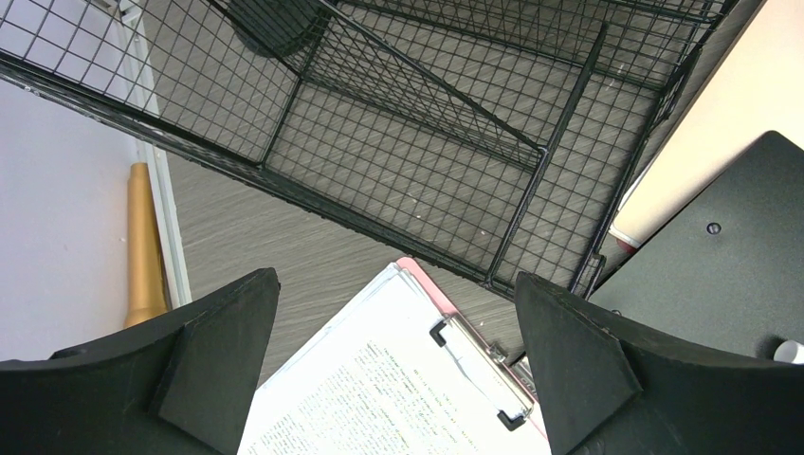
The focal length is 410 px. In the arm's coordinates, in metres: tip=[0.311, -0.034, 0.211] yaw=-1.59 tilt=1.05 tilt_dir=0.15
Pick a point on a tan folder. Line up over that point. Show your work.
Tan folder: at (749, 101)
Going straight down, the gripper lands at: (463, 286)
Gap right in the image ≈ 0.202 m
Gap up in the image ≈ 0.125 m
Image right, in the arm's axes = (cos(yaw), sin(yaw)) = (cos(-1.59), sin(-1.59)) = (-0.019, -1.000)
Image up, in the arm's axes = (-sin(yaw), cos(yaw)) = (1.000, -0.019)
Move = gap right × image right + gap up × image up = 0.202 × (-0.019, -1.000) + 0.125 × (1.000, -0.019) = (0.121, -0.204) m
New position = tip + move = (0.311, -0.034) + (0.121, -0.204) = (0.432, -0.238) m
Length of the move = √(0.121² + (-0.204)²) = 0.237 m
Lined up before moving (within 0.02 m)? 0.237 ≥ 0.02, so no
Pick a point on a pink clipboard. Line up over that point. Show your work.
Pink clipboard: at (447, 303)
Going straight down, the gripper lands at: (463, 286)
Gap right in the image ≈ -0.013 m
Gap up in the image ≈ -0.013 m
Image right, in the arm's axes = (cos(yaw), sin(yaw)) = (cos(-1.59), sin(-1.59)) = (-0.019, -1.000)
Image up, in the arm's axes = (-sin(yaw), cos(yaw)) = (1.000, -0.019)
Move = gap right × image right + gap up × image up = -0.013 × (-0.019, -1.000) + (-0.013) × (1.000, -0.019) = (-0.013, 0.013) m
New position = tip + move = (0.311, -0.034) + (-0.013, 0.013) = (0.298, -0.021) m
Length of the move = √((-0.013)² + 0.013²) = 0.018 m
Lined up before moving (within 0.02 m)? 0.018 < 0.02, so yes
